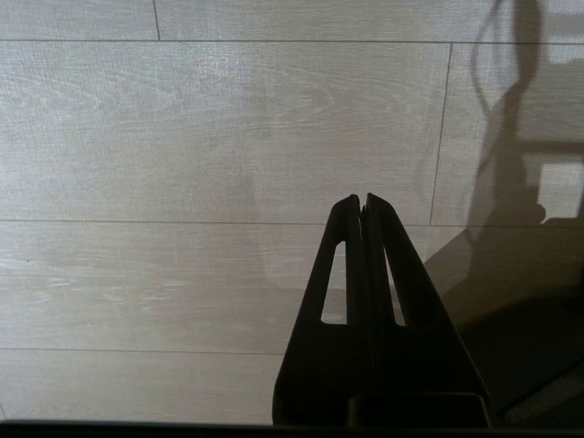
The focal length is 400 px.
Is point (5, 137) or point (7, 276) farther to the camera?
point (7, 276)

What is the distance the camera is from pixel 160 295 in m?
0.521

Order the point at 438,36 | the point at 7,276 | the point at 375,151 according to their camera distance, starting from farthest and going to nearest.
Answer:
the point at 7,276 > the point at 375,151 > the point at 438,36

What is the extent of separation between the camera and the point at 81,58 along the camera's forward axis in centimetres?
41.5

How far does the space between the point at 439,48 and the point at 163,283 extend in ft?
1.355

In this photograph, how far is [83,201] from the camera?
478 millimetres

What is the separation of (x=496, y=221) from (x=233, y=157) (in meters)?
0.302

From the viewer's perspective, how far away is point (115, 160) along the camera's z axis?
454 mm

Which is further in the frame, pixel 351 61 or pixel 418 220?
pixel 418 220

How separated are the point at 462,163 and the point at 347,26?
0.600 feet

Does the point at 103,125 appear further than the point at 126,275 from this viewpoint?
No

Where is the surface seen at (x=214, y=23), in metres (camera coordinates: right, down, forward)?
(-0.073, -0.186, 0.387)

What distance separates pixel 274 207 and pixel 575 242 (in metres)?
0.352

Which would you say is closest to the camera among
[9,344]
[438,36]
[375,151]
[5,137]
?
[438,36]

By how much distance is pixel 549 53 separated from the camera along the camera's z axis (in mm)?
362

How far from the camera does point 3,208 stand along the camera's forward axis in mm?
496

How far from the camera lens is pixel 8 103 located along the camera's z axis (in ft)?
1.451

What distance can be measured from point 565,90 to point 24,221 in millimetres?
616

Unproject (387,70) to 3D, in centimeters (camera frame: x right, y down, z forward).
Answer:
(9.5, -14.7, 38.6)

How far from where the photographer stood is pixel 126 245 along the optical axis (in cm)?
49.6

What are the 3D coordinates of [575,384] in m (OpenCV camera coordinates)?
(0.206, 0.121, 0.270)

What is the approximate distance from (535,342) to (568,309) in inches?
2.92

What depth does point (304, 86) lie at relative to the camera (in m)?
0.401
